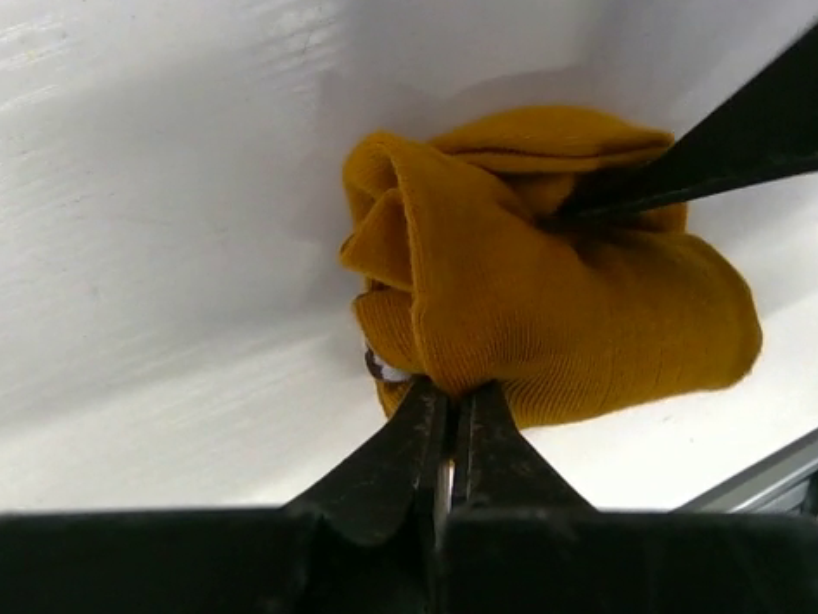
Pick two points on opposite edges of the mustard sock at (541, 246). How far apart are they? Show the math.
Physical size ≈ 6.5 cm
Edges: (517, 109), (573, 422)
Apparent size = √((573 - 517)² + (422 - 109)²) = 318 px
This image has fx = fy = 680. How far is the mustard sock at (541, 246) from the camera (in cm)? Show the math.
Depth = focal length · physical size / apparent size = 680 · 6.5 / 318 = 13.9 cm
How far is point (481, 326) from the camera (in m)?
0.123
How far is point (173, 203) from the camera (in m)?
0.125
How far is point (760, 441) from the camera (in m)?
0.310
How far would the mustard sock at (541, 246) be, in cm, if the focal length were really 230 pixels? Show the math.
Depth = focal length · physical size / apparent size = 230 · 6.5 / 318 = 4.7 cm
